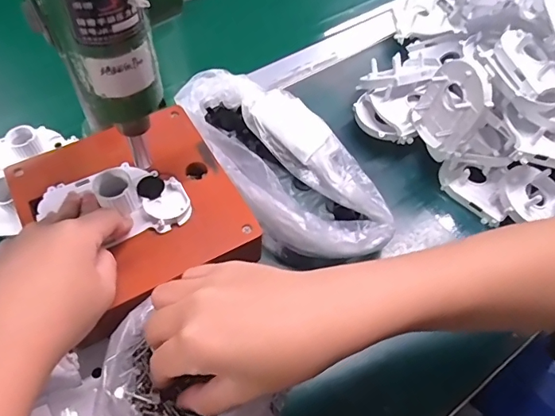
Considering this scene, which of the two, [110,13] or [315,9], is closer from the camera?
[110,13]

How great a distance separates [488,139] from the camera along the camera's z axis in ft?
1.52

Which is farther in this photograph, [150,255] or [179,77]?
[179,77]

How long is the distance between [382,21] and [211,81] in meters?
0.24

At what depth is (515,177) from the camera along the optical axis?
43.1cm

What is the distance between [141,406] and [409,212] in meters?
0.29

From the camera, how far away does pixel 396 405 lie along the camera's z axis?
0.34 metres

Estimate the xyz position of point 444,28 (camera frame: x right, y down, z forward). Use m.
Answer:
(0.198, -0.213, 0.542)

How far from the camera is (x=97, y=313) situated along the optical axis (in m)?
0.27

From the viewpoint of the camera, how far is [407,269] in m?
0.27

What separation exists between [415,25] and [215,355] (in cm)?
47.9

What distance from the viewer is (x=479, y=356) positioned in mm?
334

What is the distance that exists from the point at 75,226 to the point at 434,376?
0.27m

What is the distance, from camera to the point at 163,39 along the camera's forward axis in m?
1.00

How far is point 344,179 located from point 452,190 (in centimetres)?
11.3

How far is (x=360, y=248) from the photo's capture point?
1.273ft

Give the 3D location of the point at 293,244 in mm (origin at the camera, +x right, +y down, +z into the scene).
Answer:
(14, 30, 387)

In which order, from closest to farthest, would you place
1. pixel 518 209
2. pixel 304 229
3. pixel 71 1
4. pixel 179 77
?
pixel 71 1 < pixel 304 229 < pixel 518 209 < pixel 179 77

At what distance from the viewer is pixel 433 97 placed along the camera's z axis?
436 millimetres

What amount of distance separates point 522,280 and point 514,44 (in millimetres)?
257

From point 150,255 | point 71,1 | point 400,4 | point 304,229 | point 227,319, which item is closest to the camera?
point 71,1

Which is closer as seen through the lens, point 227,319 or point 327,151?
point 227,319

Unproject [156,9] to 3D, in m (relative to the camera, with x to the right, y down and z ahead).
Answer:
(-0.065, -0.107, 0.247)
